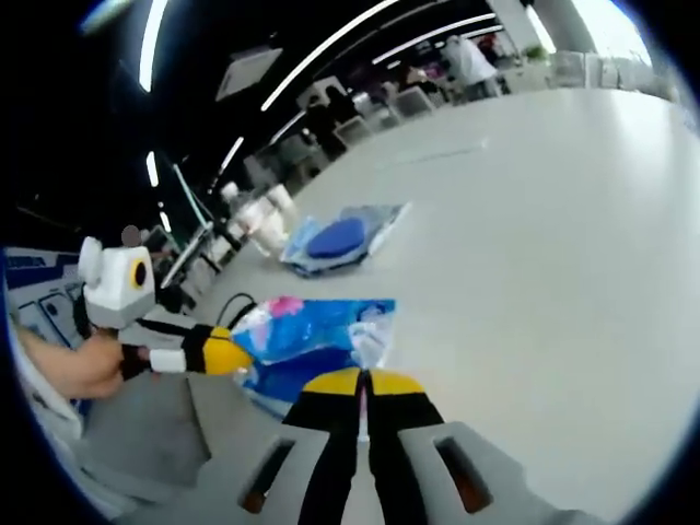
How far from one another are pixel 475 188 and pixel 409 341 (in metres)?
0.205

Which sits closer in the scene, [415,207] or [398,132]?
[415,207]

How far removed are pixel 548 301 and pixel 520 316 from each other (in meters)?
0.024

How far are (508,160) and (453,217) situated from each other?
147 millimetres

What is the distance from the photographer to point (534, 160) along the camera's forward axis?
220 millimetres

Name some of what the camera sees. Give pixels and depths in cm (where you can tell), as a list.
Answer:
- table [569,241]
- blue printed bag [312,328]: 18.1 cm

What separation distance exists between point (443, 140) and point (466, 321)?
0.465 metres

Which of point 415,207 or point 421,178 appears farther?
point 421,178

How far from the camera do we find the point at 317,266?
0.307 meters

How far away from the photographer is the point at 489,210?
208 millimetres

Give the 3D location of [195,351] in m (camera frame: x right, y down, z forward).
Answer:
(-0.135, 0.069, 0.144)

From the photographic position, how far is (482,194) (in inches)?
9.16

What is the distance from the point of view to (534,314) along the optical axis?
115 millimetres

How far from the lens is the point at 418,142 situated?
0.539 metres

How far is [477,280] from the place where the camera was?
0.529 ft

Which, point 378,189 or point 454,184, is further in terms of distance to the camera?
point 378,189

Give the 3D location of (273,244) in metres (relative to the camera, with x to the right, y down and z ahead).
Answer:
(-0.152, -0.039, 0.385)

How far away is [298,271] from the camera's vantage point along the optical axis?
34.3cm
